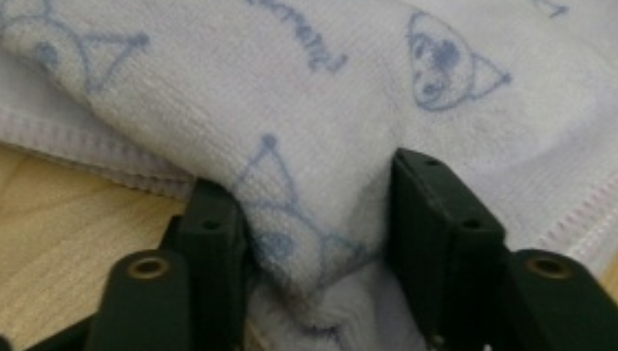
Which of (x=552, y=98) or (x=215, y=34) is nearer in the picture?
(x=215, y=34)

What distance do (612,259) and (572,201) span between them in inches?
1.75

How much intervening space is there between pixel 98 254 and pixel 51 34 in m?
0.04

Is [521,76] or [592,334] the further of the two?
[521,76]

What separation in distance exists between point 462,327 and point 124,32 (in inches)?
2.87

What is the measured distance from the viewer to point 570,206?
0.11 m

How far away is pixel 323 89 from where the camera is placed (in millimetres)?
92

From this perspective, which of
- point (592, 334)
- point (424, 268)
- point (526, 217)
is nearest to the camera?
point (592, 334)

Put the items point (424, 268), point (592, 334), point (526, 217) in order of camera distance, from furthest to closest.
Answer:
point (526, 217)
point (424, 268)
point (592, 334)

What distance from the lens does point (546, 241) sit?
0.10m

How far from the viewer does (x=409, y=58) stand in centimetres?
10.3

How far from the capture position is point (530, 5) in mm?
141

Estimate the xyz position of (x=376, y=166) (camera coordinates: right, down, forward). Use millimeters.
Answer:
(13, -2, 93)

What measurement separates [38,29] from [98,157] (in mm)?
24

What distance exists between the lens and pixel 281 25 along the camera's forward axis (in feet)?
0.30

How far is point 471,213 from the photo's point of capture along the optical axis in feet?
0.24

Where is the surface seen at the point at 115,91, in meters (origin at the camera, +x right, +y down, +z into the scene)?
(-0.033, -0.014, 0.078)

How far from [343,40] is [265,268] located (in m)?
0.05

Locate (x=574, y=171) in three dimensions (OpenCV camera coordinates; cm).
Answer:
(6.0, -0.1, 11.3)

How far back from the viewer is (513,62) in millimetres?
119

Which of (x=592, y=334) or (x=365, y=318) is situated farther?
(x=365, y=318)

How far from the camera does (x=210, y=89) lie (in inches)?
3.22

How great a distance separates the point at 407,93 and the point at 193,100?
0.05m
